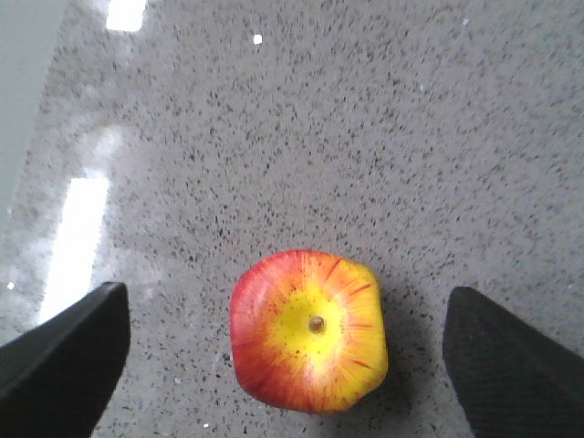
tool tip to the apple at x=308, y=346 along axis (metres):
0.038
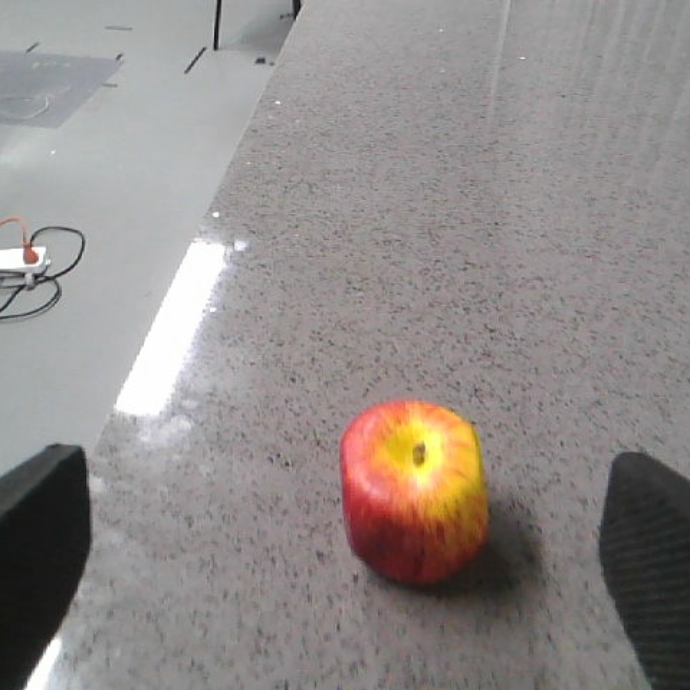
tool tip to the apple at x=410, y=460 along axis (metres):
0.154
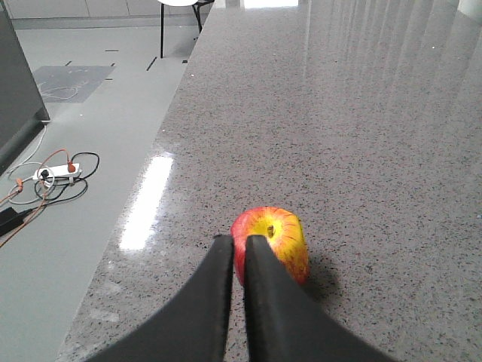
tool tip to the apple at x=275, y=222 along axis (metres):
0.173
